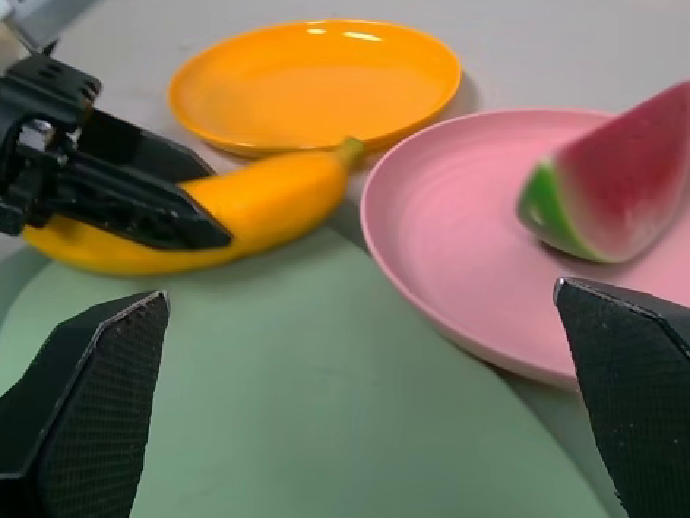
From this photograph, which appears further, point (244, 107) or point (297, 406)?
point (244, 107)

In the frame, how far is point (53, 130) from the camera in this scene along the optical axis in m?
0.215

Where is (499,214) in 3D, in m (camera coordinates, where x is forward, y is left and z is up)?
(0.285, -0.074, 0.022)

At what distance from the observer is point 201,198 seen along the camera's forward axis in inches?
9.61

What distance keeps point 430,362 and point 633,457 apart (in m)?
0.140

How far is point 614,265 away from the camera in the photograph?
0.837ft

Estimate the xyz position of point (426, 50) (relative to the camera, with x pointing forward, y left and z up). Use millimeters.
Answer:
(425, -58, 151)

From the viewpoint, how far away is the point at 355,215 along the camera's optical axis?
0.961ft

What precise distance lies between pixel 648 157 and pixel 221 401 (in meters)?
0.205

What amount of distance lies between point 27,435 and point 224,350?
6.75 inches

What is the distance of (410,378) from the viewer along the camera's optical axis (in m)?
0.216

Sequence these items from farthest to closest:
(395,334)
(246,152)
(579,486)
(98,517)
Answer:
(246,152) > (395,334) > (579,486) > (98,517)

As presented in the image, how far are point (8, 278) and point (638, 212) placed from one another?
0.290m

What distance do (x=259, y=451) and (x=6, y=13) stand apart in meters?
0.186

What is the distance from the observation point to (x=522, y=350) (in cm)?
22.0

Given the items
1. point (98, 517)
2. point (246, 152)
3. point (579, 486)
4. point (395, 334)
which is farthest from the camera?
point (246, 152)

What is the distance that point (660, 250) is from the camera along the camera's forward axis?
0.851 feet

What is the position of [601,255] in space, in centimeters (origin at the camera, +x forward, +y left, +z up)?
(24.9, -10.7, 0.1)

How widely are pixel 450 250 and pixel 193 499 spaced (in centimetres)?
15.2

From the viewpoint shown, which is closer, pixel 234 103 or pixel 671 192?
pixel 671 192

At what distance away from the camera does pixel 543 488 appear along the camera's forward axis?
181 mm

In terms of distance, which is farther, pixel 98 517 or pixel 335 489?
pixel 335 489

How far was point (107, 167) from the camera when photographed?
0.227 meters
